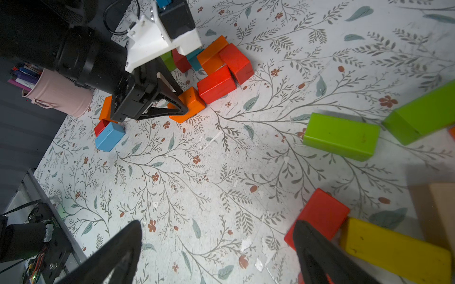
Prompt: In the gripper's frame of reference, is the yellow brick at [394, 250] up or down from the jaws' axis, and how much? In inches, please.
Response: Shift 1.6in down.

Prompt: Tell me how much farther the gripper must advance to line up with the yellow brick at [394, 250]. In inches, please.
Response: I'd say 0.6in.

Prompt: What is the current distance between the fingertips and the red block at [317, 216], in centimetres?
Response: 10.9cm from the fingertips.

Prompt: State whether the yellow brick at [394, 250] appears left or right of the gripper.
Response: right

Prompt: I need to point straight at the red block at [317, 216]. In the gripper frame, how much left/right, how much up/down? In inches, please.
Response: Move the gripper 3.6in right and 1.6in down.

